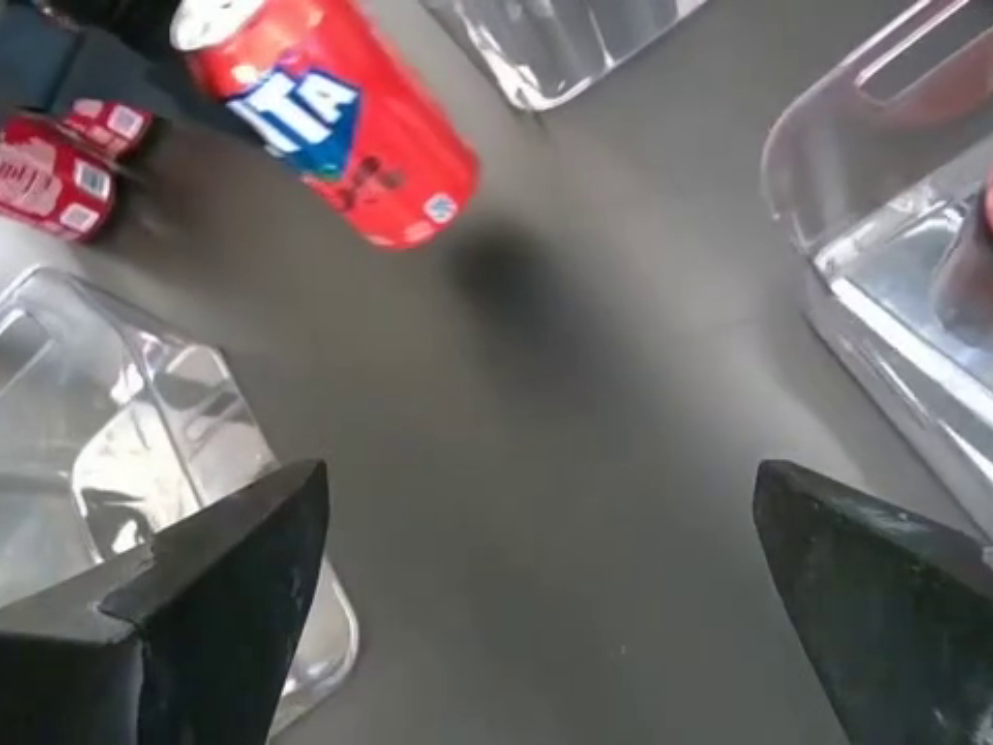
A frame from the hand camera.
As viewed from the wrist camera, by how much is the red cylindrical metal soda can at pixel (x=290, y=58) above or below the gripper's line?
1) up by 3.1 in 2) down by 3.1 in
1)
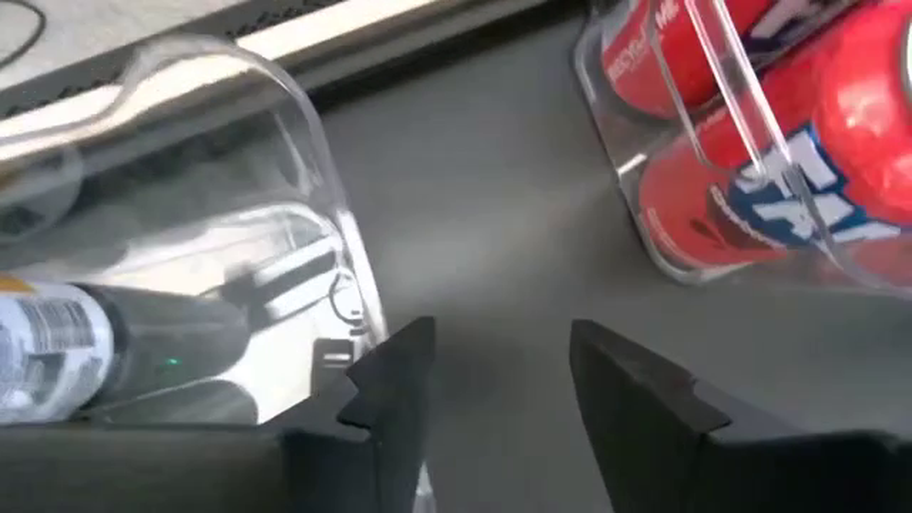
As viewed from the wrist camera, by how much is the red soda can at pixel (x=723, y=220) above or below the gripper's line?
up by 0.5 in
